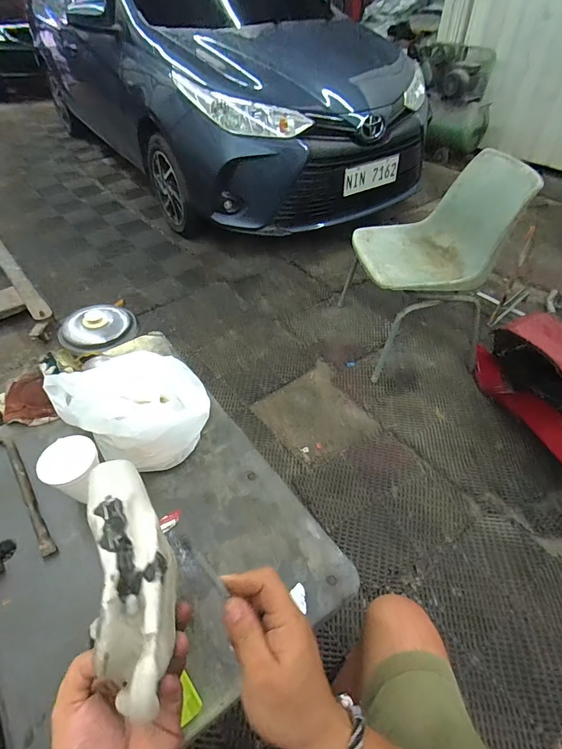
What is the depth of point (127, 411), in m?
0.594
